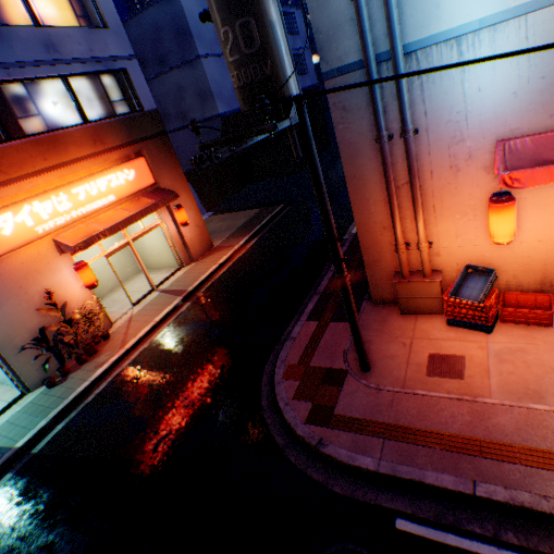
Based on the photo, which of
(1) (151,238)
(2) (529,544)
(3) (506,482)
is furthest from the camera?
(1) (151,238)

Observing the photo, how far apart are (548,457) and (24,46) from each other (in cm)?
1614

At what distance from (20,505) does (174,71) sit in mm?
20045

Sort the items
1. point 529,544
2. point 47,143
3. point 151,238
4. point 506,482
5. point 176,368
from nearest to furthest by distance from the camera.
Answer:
point 529,544, point 506,482, point 176,368, point 47,143, point 151,238

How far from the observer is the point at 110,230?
12.3 meters

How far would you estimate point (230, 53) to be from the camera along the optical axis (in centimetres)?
404

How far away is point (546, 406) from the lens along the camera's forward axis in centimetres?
571

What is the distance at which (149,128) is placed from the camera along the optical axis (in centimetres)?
1452

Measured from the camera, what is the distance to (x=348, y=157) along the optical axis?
7.70 metres

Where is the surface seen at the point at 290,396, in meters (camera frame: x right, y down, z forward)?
(0.28, 2.57, 7.61)

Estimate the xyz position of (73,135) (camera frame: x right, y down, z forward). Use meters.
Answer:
(-6.92, -4.83, 11.80)

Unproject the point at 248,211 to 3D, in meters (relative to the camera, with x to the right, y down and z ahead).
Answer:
(-1.79, -4.15, 21.87)

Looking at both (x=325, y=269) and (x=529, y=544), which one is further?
(x=325, y=269)

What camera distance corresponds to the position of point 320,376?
7.84m

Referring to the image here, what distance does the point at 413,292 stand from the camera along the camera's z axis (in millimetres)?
8355

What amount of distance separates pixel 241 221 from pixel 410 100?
1464cm

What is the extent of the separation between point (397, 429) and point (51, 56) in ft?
47.9

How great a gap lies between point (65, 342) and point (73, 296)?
2.09 m

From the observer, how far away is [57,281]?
1158 centimetres

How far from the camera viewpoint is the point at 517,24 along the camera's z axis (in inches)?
213

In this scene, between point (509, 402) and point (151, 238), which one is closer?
point (509, 402)

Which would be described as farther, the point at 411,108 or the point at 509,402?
the point at 411,108

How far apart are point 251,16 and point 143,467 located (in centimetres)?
818
